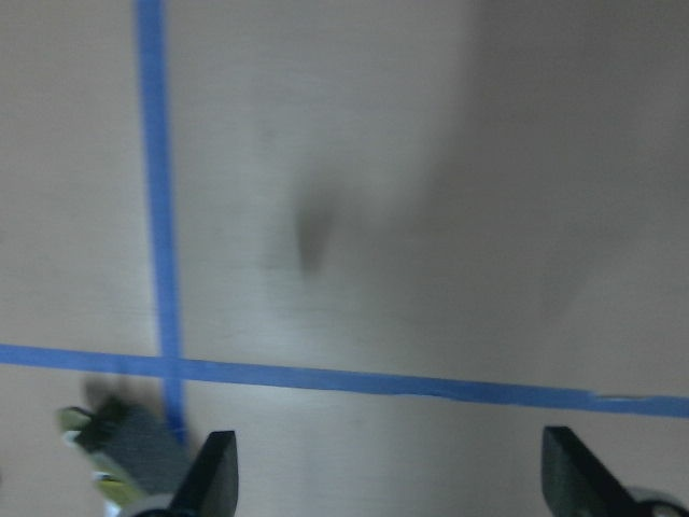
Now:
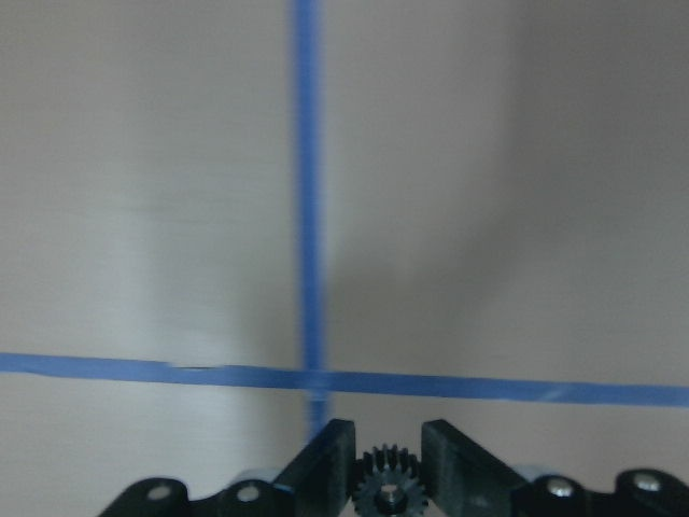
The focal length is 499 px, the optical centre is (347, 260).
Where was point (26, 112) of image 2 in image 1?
[359, 108]
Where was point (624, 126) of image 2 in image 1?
out of view
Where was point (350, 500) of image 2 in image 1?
on the gripper
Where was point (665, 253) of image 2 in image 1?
out of view
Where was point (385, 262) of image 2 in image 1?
out of view
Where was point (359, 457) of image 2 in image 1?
on the gripper
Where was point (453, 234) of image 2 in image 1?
out of view
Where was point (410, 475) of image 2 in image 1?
on the gripper
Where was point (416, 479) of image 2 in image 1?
on the gripper
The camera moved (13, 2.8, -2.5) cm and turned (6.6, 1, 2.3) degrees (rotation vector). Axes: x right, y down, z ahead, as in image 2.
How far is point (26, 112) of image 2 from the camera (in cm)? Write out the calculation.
Match in image 1: (359, 108)
Lens distortion: small
With the camera's turn undone = (359, 108) rotated by (-6.6, -1, -2.3) degrees = (345, 169)
Shift in x = 345 − 26 = 319 px
Pixels from centre = 345 − 347 = -2 px
Depth = (focal length × move right − pixels from centre × move ahead) / shift = (499 × 13 − (-2) × (-2.5)) / 319 = (6487 − 5) / 319 = 6482 / 319 = 20.3 cm
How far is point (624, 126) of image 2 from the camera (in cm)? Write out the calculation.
Match in image 1: out of view, so can't triangulate
Depth by eye ≈ 19.5 cm
